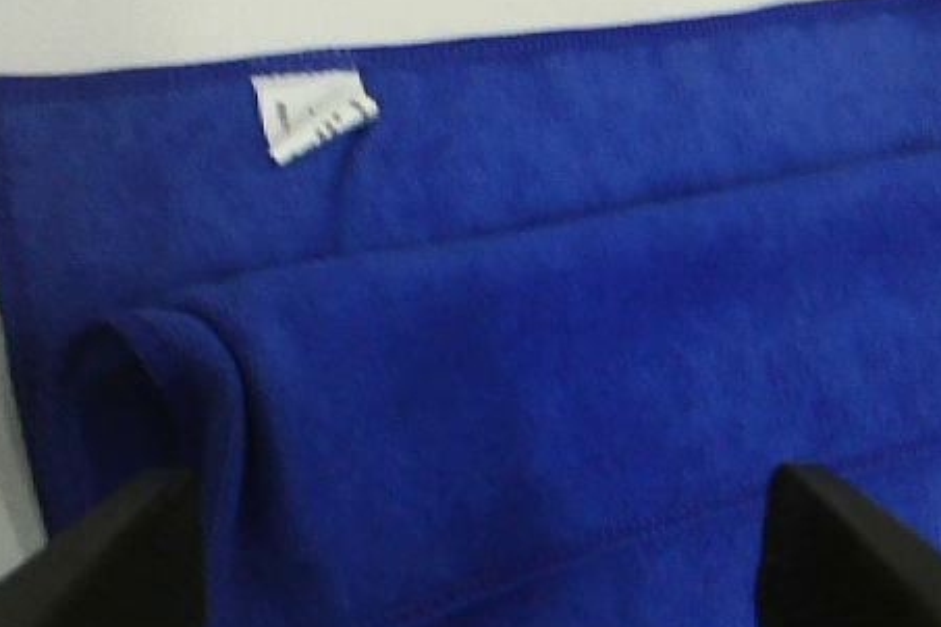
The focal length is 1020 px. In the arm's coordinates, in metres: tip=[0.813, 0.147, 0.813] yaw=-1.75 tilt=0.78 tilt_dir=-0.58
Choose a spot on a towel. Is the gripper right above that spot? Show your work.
Towel: at (649, 383)
Where the gripper would land: (302, 576)
Offset right in the picture ≈ 0.080 m
Offset up in the picture ≈ 0.047 m
Picture right, in the arm's axes = (cos(yaw), sin(yaw)) = (cos(-1.75), sin(-1.75)) = (-0.178, -0.984)
Picture up, in the arm's axes = (-sin(yaw), cos(yaw)) = (0.984, -0.178)
Move = offset right × picture right + offset up × picture up = 0.080 × (-0.178, -0.984) + 0.047 × (0.984, -0.178) = (0.032, -0.087) m
Target = tip + move = (0.813, 0.147) + (0.032, -0.087) = (0.845, 0.060) m
Distance to move = √(0.032² + (-0.087)²) = 0.093 m
Lined up (within 0.02 m)? 0.093 ≥ 0.02, so no
